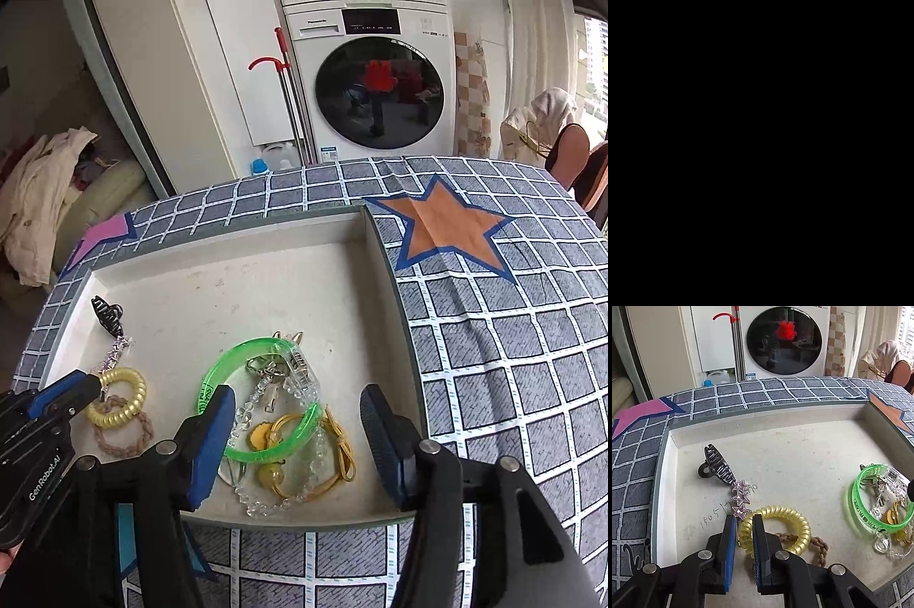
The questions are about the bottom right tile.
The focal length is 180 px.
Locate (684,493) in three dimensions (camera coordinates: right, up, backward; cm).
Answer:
(-7.9, -3.6, -16.7)

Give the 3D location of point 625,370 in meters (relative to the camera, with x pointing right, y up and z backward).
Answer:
(-0.774, 0.534, -0.731)

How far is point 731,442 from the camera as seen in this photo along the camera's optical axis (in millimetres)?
216

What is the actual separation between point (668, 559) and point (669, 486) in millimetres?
75

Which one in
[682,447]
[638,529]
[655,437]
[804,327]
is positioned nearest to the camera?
[638,529]

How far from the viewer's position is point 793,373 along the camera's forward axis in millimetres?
1171

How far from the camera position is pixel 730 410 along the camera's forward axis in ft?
0.890

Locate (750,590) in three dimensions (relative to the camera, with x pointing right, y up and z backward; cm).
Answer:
(-0.8, -10.0, -10.9)

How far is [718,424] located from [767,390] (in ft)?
0.495

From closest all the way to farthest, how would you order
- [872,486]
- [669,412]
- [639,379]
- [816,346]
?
[872,486] → [669,412] → [639,379] → [816,346]

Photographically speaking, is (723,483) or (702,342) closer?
(723,483)

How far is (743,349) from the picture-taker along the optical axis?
3.029ft

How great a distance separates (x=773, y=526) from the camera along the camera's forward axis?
5.69 inches

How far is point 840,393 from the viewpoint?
323mm

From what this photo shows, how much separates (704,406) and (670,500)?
184 millimetres

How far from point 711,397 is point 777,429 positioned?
146 millimetres

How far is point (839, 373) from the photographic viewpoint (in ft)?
4.073

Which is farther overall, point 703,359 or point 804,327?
point 703,359

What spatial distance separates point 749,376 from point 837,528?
1.189 metres

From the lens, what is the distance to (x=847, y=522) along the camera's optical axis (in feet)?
0.481

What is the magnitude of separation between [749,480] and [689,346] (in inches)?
34.64

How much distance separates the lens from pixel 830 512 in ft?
0.507

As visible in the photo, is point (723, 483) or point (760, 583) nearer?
point (760, 583)
